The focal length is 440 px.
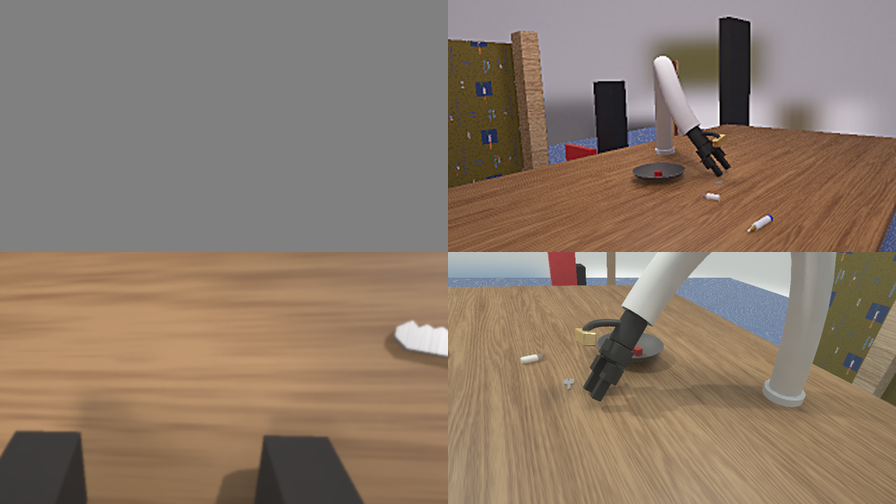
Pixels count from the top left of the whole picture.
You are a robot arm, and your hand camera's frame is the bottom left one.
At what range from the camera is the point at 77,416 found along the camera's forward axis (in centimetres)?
11.4

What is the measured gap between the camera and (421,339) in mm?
105

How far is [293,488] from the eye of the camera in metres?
0.077

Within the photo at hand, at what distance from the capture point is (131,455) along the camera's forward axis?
4.33 inches

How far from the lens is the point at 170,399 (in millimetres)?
112

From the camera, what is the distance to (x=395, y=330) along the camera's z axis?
107 mm

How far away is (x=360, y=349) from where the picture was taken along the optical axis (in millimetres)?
109

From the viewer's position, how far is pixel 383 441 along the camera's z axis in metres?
0.104

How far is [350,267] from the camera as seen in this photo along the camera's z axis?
11.4 centimetres
